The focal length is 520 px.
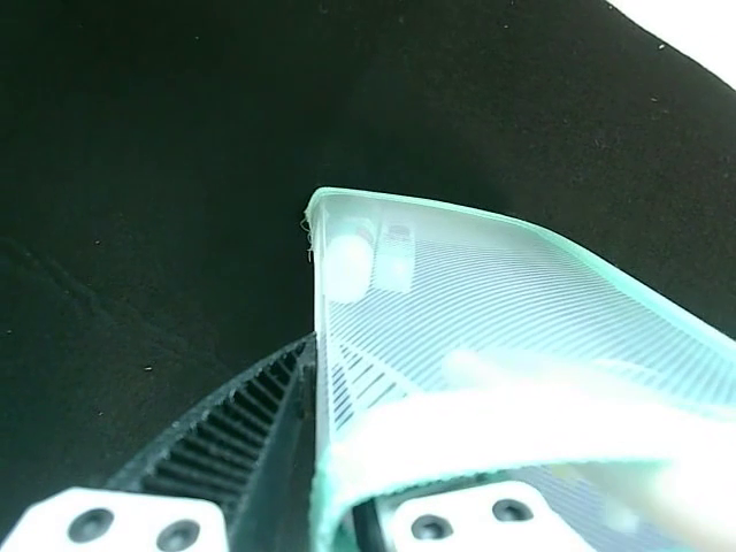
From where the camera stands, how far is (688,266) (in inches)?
10.58

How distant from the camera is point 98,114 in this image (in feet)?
0.767

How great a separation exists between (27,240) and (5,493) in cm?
11.3

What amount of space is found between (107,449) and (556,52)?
287mm

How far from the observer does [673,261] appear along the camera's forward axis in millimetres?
267

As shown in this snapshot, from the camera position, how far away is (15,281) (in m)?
0.237

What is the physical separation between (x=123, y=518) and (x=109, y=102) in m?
0.214

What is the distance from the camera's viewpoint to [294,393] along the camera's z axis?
0.117 m

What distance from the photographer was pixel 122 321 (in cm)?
24.3

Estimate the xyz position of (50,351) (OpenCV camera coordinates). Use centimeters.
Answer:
(-14.5, 3.6, 23.8)

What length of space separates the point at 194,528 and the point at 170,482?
0.014m

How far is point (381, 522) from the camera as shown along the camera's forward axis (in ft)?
0.244

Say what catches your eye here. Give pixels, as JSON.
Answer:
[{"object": "pouch", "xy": [483, 299]}]

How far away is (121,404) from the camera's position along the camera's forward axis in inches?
9.46

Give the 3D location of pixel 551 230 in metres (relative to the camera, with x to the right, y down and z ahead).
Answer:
(0.091, -0.021, 0.260)
